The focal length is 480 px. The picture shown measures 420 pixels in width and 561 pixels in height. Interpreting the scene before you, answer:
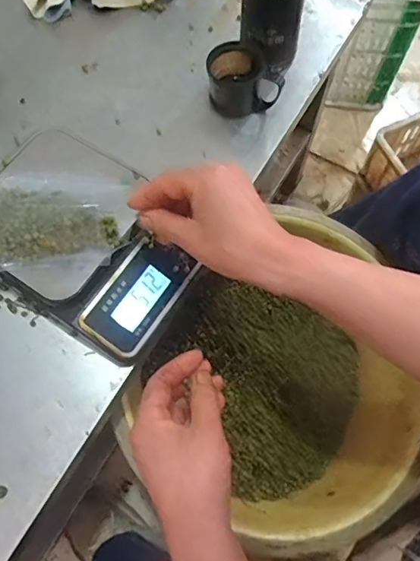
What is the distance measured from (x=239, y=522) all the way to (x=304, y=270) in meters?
0.304

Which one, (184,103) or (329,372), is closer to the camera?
(184,103)

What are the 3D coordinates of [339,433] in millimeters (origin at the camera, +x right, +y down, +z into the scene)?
(172, 201, 654)

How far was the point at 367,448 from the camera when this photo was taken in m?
0.598

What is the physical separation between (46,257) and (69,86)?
27.2 centimetres

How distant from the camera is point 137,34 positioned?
1.990 feet

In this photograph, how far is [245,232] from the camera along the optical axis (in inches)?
13.47

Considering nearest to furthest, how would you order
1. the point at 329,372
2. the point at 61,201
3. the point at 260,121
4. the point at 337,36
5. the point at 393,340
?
the point at 393,340 < the point at 61,201 < the point at 260,121 < the point at 337,36 < the point at 329,372

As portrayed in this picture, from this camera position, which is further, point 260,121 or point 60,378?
point 260,121

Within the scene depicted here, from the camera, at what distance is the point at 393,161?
780mm

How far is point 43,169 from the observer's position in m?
0.457

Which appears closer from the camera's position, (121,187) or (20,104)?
(121,187)

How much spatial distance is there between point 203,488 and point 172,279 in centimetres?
19.3

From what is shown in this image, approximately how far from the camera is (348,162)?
1091 millimetres

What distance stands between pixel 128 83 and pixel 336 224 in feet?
1.019

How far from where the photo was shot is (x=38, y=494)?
0.409 metres

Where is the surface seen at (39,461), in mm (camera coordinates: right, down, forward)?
(-144, 151, 413)

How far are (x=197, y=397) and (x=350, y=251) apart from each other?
326 mm

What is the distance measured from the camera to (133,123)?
0.551 metres

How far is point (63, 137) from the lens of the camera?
1.543 ft

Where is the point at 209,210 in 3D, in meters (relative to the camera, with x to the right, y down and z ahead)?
(-0.001, -0.050, 0.341)

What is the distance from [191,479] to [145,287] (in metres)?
0.181

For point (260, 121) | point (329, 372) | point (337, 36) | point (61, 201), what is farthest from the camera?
point (329, 372)
